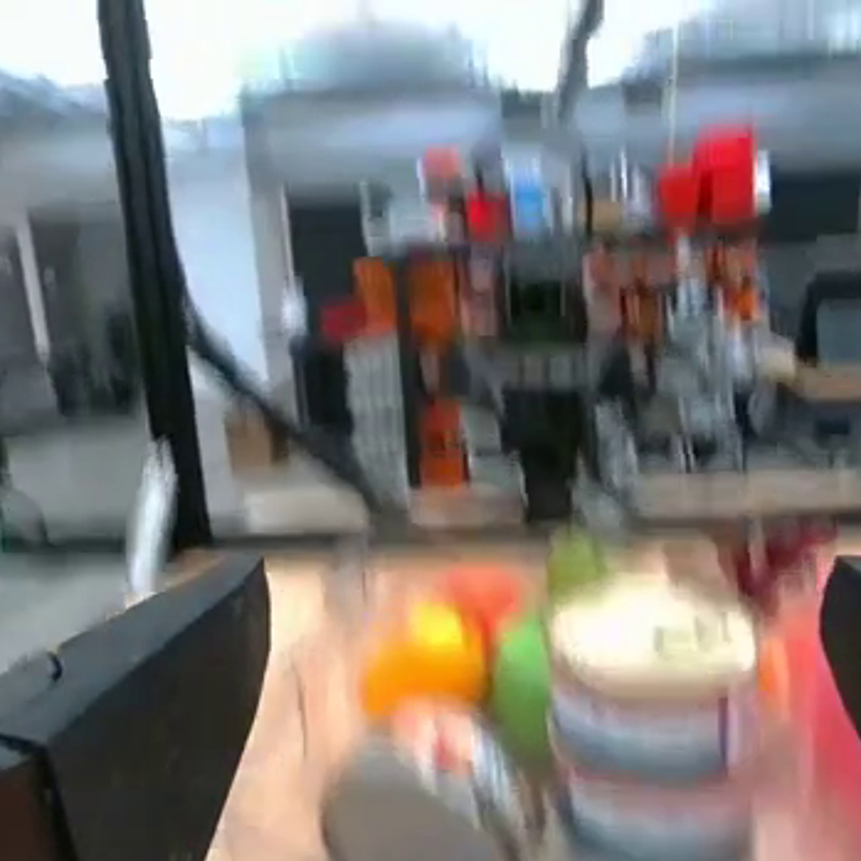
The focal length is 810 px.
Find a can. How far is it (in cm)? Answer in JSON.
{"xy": [650, 642], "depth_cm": 31.0}
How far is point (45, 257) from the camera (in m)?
4.225
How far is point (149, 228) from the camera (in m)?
0.708
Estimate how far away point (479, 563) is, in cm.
73.6
